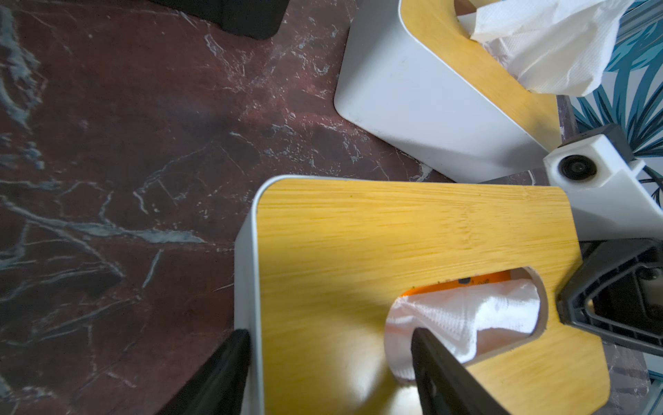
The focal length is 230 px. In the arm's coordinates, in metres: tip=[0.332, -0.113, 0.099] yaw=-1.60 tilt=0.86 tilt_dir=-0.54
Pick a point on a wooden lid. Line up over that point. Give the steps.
Wooden lid: pixel (394, 244)
Where the gripper would land: (331, 338)
Gap right in the image ≈ 0.022 m
Gap up in the image ≈ 0.036 m
Image right, in the arm's axes = (cos(yaw), sin(yaw)) = (cos(-1.60), sin(-1.60)) = (-0.029, -1.000)
Image up, in the arm's axes = (-sin(yaw), cos(yaw)) = (1.000, -0.029)
Move = gap right × image right + gap up × image up = 0.022 × (-0.029, -1.000) + 0.036 × (1.000, -0.029) = (0.035, -0.023) m
Target = tip + move = (0.332, -0.113) + (0.035, -0.023) = (0.367, -0.136) m
Distance to move = √(0.035² + (-0.023)²) = 0.042 m
Lined up to begin with (within 0.02 m)? 0.042 ≥ 0.02, so no
